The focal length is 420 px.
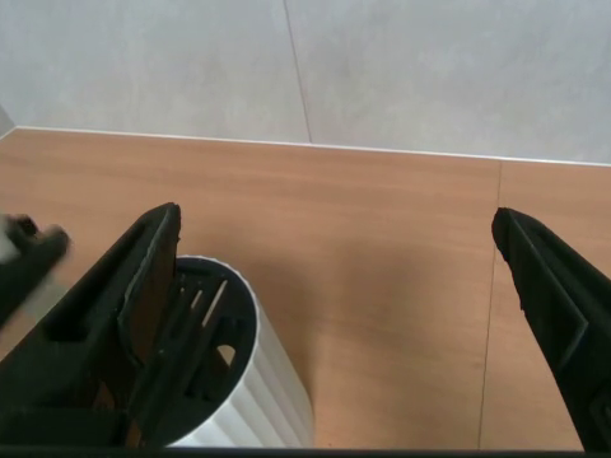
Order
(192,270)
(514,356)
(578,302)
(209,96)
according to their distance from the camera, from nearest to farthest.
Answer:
(578,302), (192,270), (514,356), (209,96)

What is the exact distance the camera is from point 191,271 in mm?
325

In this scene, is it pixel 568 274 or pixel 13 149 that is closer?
pixel 568 274

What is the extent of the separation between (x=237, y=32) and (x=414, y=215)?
385 millimetres

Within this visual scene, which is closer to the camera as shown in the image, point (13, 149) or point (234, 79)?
point (234, 79)

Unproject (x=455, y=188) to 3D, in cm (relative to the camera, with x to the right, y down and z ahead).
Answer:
(22.8, -6.1, 62.9)

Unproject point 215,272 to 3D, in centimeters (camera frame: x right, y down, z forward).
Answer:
(-6.8, 3.4, 31.8)

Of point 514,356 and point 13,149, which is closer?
point 514,356

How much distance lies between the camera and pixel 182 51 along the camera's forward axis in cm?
69.2

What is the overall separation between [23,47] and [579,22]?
954 mm

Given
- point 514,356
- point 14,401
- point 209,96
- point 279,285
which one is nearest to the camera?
point 14,401

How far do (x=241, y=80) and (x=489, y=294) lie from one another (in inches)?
19.80

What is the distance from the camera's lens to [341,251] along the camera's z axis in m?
0.58

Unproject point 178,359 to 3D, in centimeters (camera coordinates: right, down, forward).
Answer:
(-8.3, 8.6, 27.3)

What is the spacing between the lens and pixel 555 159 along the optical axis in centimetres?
59.4

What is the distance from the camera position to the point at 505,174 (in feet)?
2.00

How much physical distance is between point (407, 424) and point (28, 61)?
96.6 cm

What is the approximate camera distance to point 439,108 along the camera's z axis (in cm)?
60.2

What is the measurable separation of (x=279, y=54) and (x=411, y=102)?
0.702 feet

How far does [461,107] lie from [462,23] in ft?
0.38

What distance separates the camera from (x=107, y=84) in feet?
2.65

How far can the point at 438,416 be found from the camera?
403 millimetres

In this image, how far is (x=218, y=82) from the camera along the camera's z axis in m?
0.71
